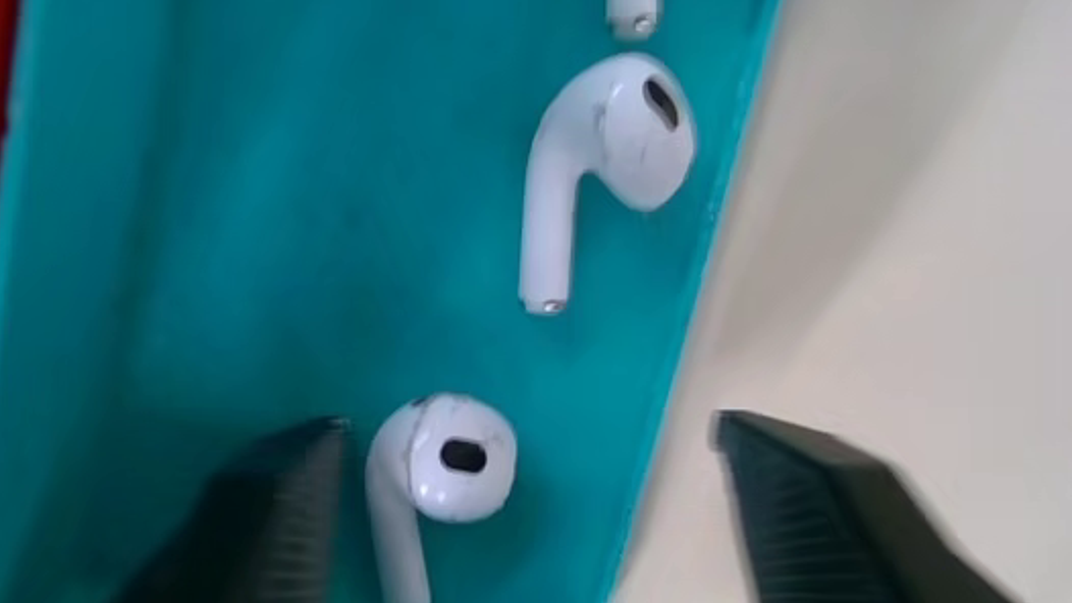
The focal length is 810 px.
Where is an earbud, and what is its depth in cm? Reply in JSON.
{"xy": [441, 461], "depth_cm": 10.2}
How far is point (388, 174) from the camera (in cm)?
10.5
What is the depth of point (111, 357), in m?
0.10
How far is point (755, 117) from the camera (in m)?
0.12
